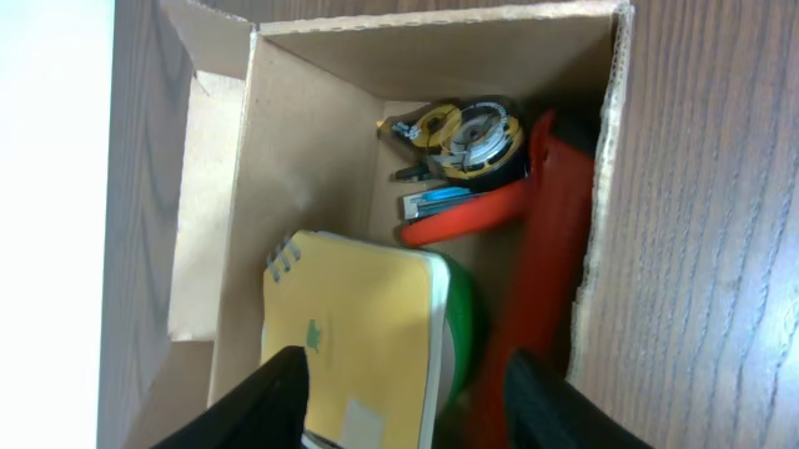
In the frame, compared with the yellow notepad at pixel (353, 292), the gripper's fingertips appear lower.
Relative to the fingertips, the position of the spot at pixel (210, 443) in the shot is lower.
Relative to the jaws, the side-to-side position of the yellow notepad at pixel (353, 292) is 1.7 centimeters left.
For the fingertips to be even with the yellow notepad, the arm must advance 4.7 centimeters.
